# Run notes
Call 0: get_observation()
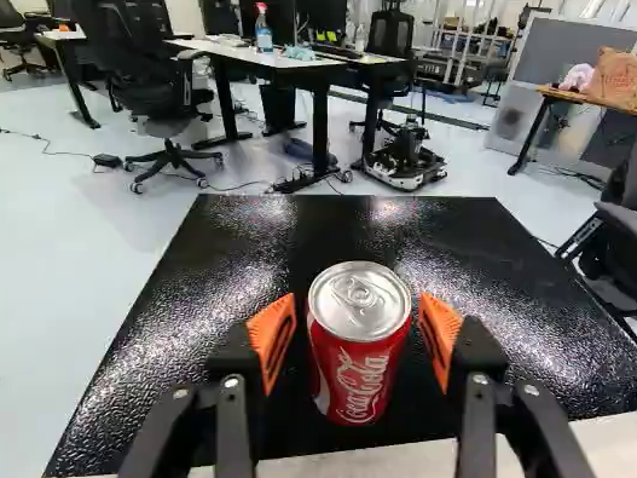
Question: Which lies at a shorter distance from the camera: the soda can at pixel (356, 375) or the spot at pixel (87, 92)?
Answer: The soda can at pixel (356, 375).

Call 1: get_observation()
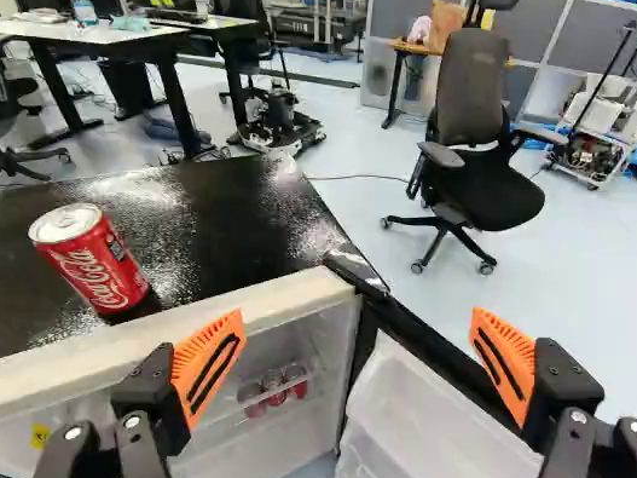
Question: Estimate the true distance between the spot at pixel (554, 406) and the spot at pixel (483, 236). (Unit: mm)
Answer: About 1817 millimeters.

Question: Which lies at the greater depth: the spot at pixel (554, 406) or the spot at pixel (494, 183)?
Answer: The spot at pixel (494, 183).

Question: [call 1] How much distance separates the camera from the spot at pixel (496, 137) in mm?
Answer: About 1329 millimeters.

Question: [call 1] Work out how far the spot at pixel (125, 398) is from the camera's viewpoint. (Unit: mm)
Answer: About 114 millimeters.

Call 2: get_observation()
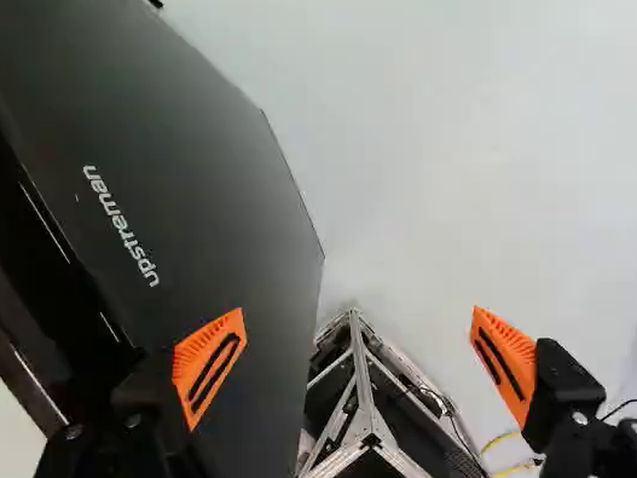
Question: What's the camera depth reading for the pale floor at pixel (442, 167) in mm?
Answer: About 852 millimeters.

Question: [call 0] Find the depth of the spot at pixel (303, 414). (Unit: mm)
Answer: About 197 millimeters.

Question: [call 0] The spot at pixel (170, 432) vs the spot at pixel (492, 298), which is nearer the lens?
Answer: The spot at pixel (170, 432).

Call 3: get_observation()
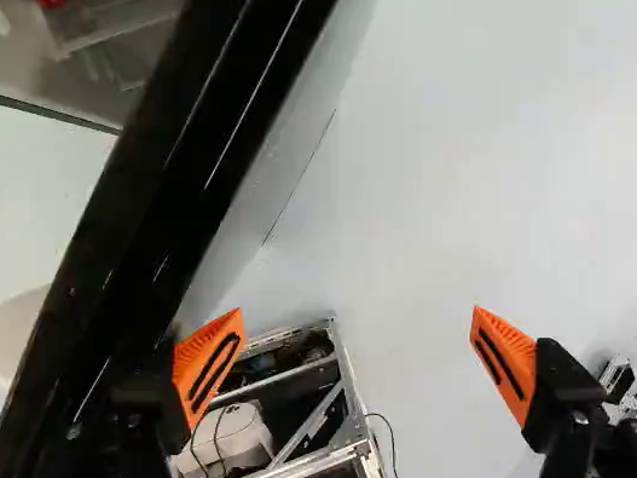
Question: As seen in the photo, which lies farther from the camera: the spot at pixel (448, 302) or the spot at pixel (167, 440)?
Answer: The spot at pixel (448, 302).

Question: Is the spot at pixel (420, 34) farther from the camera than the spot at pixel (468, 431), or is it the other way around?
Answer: The spot at pixel (468, 431).

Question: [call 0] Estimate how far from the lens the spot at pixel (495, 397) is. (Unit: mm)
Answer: About 100 millimeters.

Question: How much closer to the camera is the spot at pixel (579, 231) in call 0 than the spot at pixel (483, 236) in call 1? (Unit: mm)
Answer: 710 millimeters.

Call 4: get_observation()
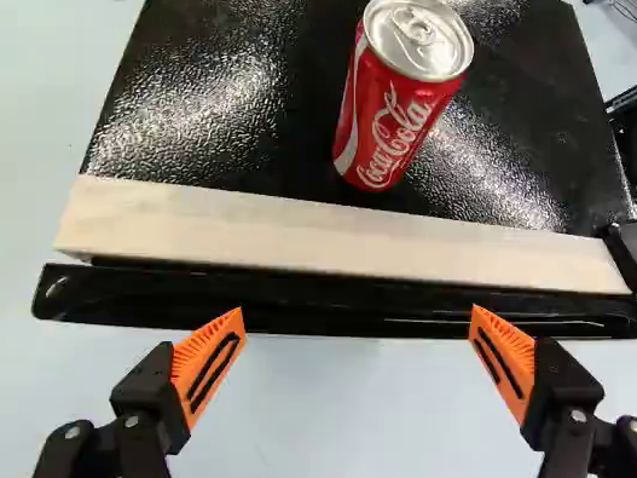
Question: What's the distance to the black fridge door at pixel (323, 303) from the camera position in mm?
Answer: About 187 millimeters.

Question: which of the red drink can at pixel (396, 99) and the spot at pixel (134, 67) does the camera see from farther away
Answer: The spot at pixel (134, 67).

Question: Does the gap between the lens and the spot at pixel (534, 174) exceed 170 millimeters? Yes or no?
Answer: Yes.

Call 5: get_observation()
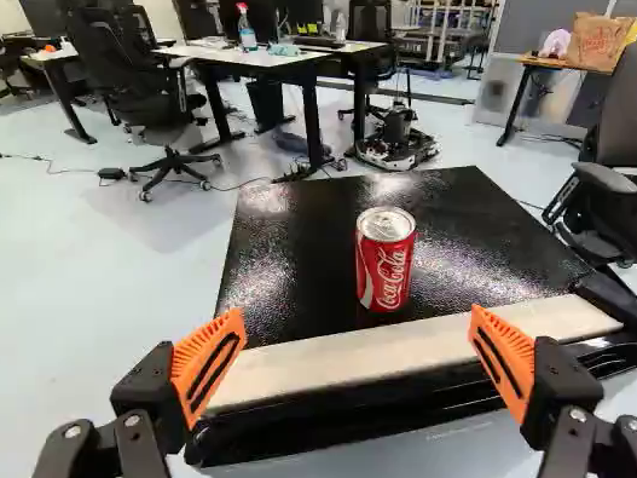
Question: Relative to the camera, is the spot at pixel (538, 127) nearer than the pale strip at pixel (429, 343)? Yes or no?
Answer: No.

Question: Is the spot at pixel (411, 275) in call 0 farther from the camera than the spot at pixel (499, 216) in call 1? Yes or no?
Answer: No.

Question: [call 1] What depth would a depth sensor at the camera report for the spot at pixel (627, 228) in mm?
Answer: About 1720 millimeters.

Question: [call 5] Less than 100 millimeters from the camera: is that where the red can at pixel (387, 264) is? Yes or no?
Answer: No.

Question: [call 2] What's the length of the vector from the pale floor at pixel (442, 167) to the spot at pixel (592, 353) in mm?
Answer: About 932 millimeters.

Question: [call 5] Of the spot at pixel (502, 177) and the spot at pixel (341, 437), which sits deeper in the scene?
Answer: The spot at pixel (502, 177).

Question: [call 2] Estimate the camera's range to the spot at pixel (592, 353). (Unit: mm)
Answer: About 941 millimeters.

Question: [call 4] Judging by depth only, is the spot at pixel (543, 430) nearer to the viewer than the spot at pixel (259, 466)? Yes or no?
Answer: Yes.

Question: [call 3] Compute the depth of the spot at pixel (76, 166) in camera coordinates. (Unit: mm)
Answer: About 849 millimeters.

